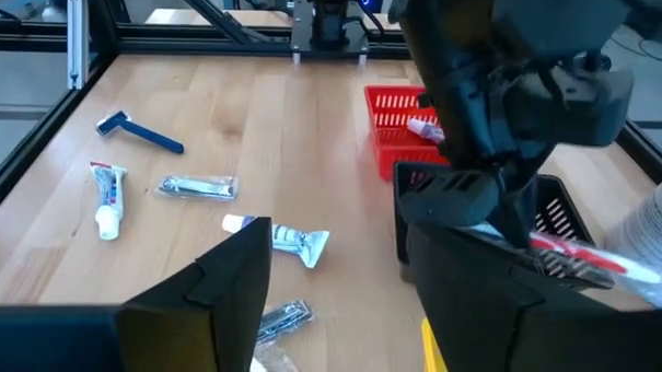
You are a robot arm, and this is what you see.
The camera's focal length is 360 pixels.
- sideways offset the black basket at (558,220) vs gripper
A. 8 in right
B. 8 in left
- A
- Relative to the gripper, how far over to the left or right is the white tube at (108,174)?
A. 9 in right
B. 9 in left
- B
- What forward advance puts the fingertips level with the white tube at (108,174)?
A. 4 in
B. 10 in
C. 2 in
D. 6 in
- B
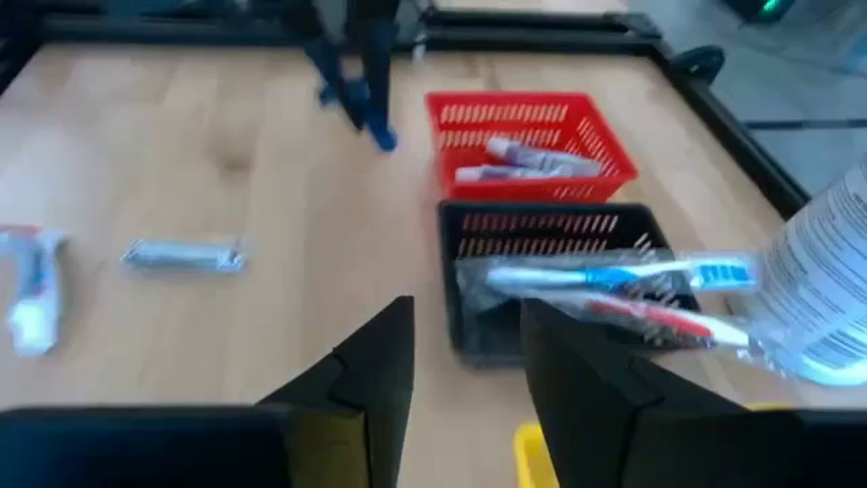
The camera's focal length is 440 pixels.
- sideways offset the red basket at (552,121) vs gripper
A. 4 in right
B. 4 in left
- A
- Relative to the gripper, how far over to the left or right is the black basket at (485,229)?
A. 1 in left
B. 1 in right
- B
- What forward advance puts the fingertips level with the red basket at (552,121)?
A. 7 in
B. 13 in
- B
